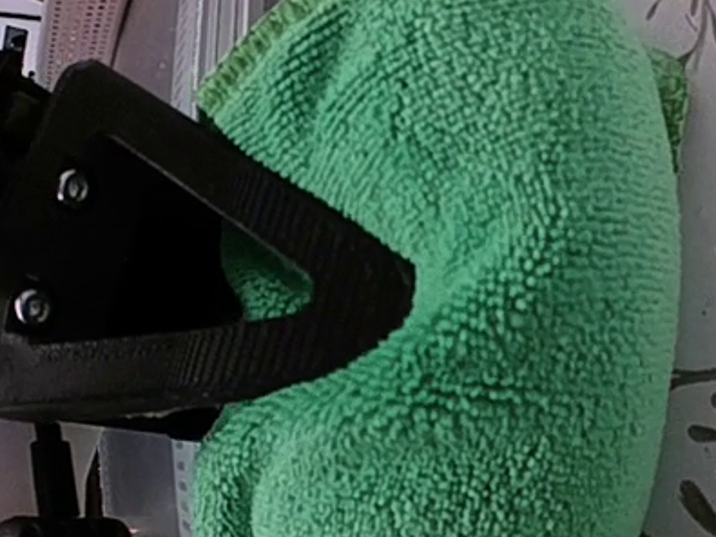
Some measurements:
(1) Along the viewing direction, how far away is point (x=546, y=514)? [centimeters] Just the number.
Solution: 6.5
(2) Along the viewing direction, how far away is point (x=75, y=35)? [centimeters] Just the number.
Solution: 69.7
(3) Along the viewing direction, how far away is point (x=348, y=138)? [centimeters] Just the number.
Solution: 8.5
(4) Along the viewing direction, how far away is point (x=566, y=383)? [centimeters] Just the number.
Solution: 6.7
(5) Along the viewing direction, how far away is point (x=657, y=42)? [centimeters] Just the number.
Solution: 8.9
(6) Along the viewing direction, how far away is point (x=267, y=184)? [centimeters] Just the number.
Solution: 9.2
